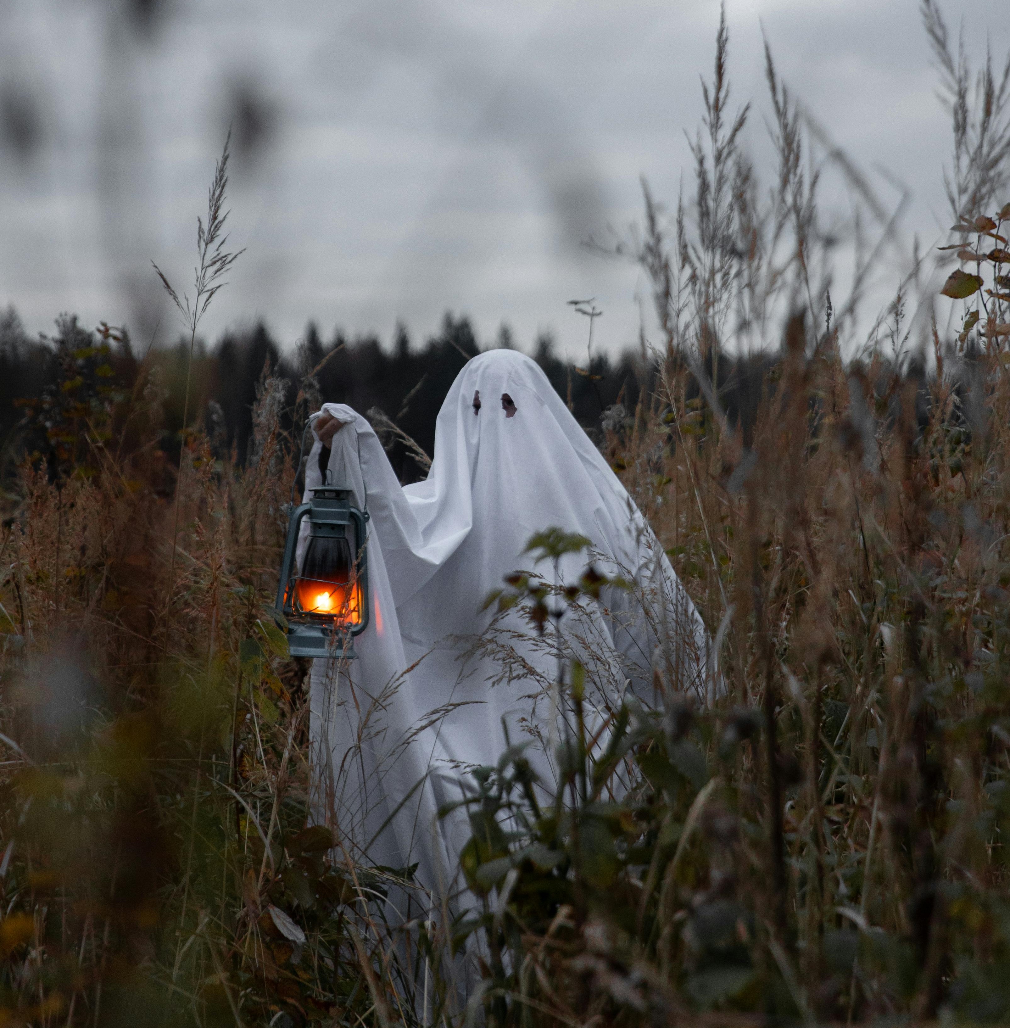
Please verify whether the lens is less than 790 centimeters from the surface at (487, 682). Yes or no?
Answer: Yes
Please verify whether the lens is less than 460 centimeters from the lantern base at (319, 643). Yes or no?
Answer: Yes
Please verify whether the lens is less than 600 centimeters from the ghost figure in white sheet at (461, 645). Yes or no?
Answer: Yes
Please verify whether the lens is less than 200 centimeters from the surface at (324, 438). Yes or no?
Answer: No
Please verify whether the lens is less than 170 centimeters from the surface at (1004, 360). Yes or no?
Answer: No
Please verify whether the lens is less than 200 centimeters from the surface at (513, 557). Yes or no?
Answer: No
